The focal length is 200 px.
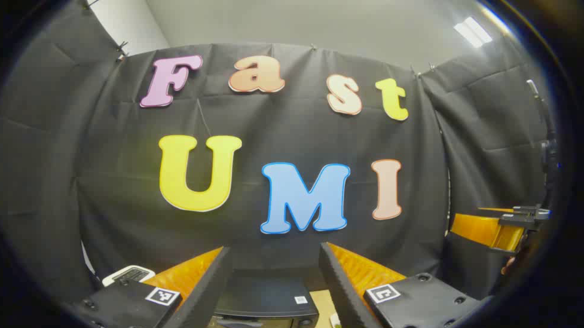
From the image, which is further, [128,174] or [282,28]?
[282,28]

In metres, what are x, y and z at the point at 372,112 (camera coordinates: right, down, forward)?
(0.379, -0.271, 0.809)

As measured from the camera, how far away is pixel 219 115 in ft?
2.30

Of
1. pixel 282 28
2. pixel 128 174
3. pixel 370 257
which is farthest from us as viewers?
pixel 282 28

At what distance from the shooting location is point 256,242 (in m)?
0.66

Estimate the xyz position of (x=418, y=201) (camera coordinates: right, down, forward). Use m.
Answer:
(0.629, 0.209, 0.779)

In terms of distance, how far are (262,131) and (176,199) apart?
1.497 ft

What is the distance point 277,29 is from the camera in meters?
1.44

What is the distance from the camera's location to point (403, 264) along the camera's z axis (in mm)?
744

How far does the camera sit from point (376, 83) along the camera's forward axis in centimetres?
83.8

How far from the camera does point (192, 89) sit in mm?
692

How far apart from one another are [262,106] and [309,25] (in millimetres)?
1456

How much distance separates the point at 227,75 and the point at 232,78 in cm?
3.2

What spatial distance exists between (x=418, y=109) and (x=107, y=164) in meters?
1.64

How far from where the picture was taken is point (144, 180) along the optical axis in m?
0.61

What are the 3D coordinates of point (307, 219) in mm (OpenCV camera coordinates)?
(63, 243, 707)

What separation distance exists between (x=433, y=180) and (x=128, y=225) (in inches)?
58.56

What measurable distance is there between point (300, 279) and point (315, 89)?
2.816 ft

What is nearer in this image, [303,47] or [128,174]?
[128,174]

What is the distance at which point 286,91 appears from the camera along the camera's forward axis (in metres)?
0.76

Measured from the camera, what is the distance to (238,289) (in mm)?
464

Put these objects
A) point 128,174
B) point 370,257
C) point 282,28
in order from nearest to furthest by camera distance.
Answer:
point 128,174
point 370,257
point 282,28
